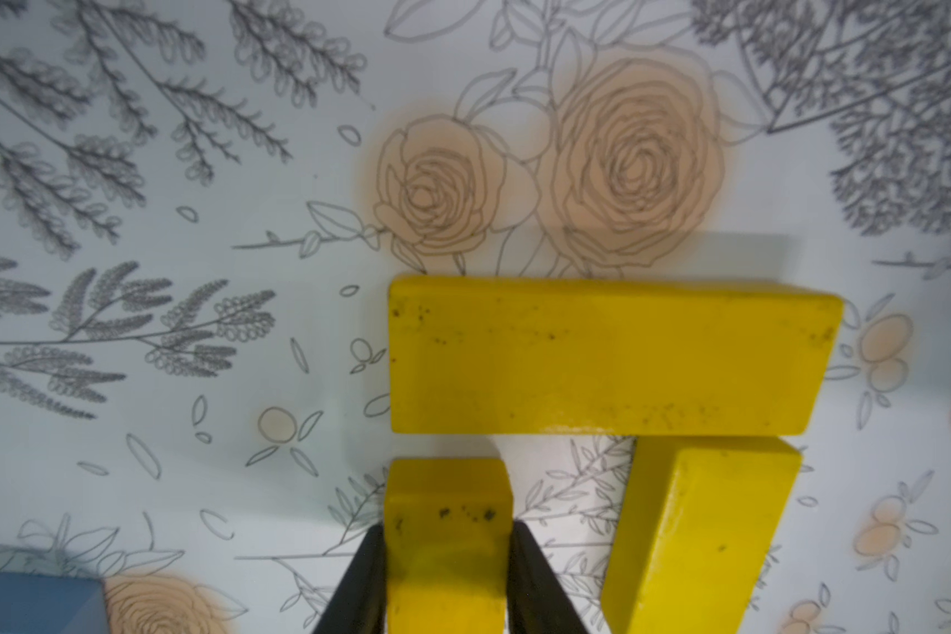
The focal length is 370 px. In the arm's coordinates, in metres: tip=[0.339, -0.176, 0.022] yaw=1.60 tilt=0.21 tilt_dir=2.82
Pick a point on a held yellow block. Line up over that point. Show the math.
Held yellow block: pixel (446, 494)
Where the gripper would land: (441, 541)
Error right in the image ≈ 0.001 m
Error up in the image ≈ 0.018 m
Image right, in the arm's axes = (cos(yaw), sin(yaw)) = (cos(1.60), sin(1.60)) = (-0.029, 1.000)
Image up, in the arm's axes = (-sin(yaw), cos(yaw)) = (-1.000, -0.029)
Move = error right · image right + error up · image up = 0.001 · (-0.029, 1.000) + 0.018 · (-1.000, -0.029) = (-0.018, 0.000) m
New position = tip + move = (0.339, -0.176) + (-0.018, 0.000) = (0.321, -0.176) m
Length of the move = √((-0.018)² + 0.000²) = 0.018 m
Lined up before moving (within 0.02 m)? 0.018 < 0.02, so yes
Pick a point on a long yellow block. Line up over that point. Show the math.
Long yellow block: pixel (606, 356)
Where the gripper would land: (441, 541)
Error right in the image ≈ 0.032 m
Error up in the image ≈ 0.049 m
Image right, in the arm's axes = (cos(yaw), sin(yaw)) = (cos(1.60), sin(1.60)) = (-0.029, 1.000)
Image up, in the arm's axes = (-sin(yaw), cos(yaw)) = (-1.000, -0.029)
Move = error right · image right + error up · image up = 0.032 · (-0.029, 1.000) + 0.049 · (-1.000, -0.029) = (-0.050, 0.031) m
New position = tip + move = (0.339, -0.176) + (-0.050, 0.031) = (0.289, -0.145) m
Length of the move = √((-0.050)² + 0.031²) = 0.059 m
Lined up before moving (within 0.02 m)? 0.059 ≥ 0.02, so no
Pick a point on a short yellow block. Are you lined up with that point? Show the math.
Short yellow block: pixel (699, 551)
Where the gripper would land: (441, 541)
Error right in the image ≈ 0.062 m
Error up in the image ≈ 0.001 m
Image right, in the arm's axes = (cos(yaw), sin(yaw)) = (cos(1.60), sin(1.60)) = (-0.029, 1.000)
Image up, in the arm's axes = (-sin(yaw), cos(yaw)) = (-1.000, -0.029)
Move = error right · image right + error up · image up = 0.062 · (-0.029, 1.000) + 0.001 · (-1.000, -0.029) = (-0.003, 0.062) m
New position = tip + move = (0.339, -0.176) + (-0.003, 0.062) = (0.336, -0.114) m
Length of the move = √((-0.003)² + 0.062²) = 0.062 m
Lined up (within 0.02 m)? 0.062 ≥ 0.02, so no
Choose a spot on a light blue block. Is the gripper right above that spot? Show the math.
Light blue block: pixel (20, 617)
Where the gripper would land: (441, 541)
Error right in the image ≈ -0.105 m
Error up in the image ≈ -0.015 m
Image right, in the arm's axes = (cos(yaw), sin(yaw)) = (cos(1.60), sin(1.60)) = (-0.029, 1.000)
Image up, in the arm's axes = (-sin(yaw), cos(yaw)) = (-1.000, -0.029)
Move = error right · image right + error up · image up = -0.105 · (-0.029, 1.000) + (-0.015) · (-1.000, -0.029) = (0.018, -0.105) m
New position = tip + move = (0.339, -0.176) + (0.018, -0.105) = (0.357, -0.281) m
Length of the move = √(0.018² + (-0.105)²) = 0.107 m
Lined up (within 0.02 m)? 0.107 ≥ 0.02, so no
